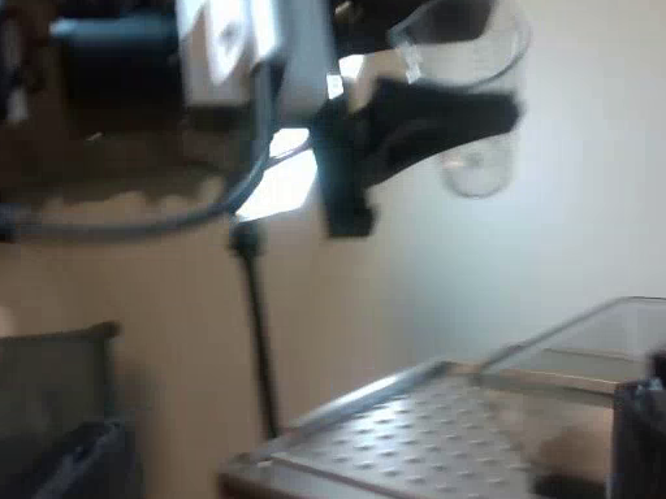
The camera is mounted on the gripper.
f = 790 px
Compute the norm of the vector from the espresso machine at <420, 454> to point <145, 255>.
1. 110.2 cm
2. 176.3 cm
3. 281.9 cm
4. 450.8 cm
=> 2. 176.3 cm
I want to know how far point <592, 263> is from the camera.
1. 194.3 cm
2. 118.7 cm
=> 2. 118.7 cm
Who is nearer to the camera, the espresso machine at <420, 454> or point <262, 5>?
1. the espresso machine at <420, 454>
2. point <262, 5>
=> 2. point <262, 5>
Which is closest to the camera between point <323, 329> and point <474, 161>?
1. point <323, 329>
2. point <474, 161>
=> 2. point <474, 161>
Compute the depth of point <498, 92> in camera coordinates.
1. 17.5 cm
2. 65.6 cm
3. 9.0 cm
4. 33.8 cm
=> 4. 33.8 cm
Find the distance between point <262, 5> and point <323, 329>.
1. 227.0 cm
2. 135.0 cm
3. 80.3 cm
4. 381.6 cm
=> 2. 135.0 cm
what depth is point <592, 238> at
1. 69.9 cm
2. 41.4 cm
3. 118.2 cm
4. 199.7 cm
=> 3. 118.2 cm
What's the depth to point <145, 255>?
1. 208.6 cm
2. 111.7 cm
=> 1. 208.6 cm
